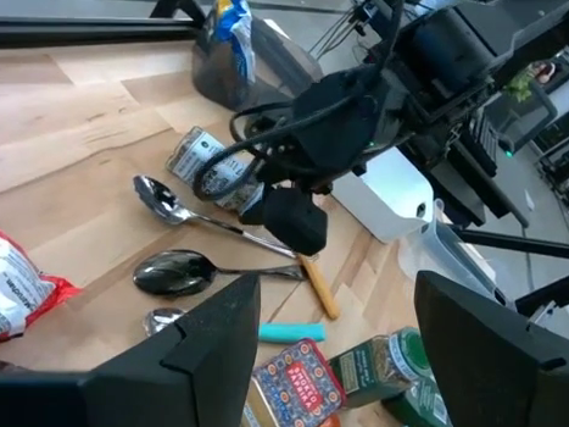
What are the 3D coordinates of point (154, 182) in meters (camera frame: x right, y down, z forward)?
(-0.120, -0.029, 0.370)

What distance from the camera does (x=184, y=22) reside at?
582 mm

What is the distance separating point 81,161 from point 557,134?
5.04 meters

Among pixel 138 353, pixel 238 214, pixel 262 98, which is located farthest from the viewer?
pixel 262 98

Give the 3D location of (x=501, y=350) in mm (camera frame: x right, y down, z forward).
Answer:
(37, 23, 65)

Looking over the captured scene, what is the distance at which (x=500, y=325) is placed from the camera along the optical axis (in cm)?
7.0

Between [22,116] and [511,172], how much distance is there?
136.2 cm

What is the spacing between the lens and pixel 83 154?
36.7cm

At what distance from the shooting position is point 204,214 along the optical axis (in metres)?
0.42

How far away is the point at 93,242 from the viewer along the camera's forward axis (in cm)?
32.6

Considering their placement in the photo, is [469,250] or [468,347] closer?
[468,347]

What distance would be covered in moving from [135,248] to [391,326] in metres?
0.34

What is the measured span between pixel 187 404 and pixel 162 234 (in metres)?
0.33

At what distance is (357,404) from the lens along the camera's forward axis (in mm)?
365

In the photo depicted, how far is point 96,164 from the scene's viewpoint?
1.216 feet

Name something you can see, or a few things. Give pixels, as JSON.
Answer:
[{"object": "jar", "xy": [216, 172]}]

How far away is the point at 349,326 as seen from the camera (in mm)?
461

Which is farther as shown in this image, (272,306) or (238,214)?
(238,214)
